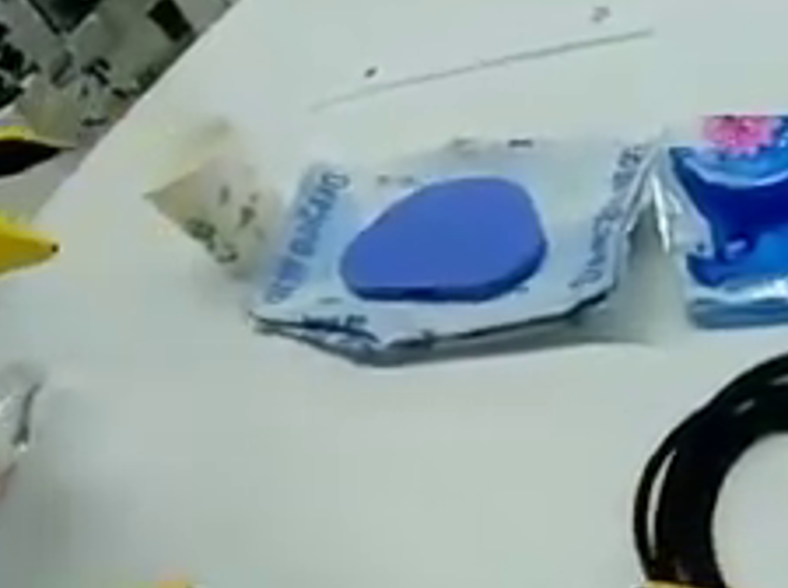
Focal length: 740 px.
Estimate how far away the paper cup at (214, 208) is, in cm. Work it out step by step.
Actual size: about 5.5 cm
Opposite edges: (191, 235), (253, 164)
Apparent size = sqrt((253 - 191)^2 + (235 - 164)^2) = 94 px
Depth = focal length * actual size / apparent size = 740 * 5.5 / 94 = 43.3 cm
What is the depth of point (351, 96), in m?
0.568
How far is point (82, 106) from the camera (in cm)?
454.2
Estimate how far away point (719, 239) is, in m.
0.258
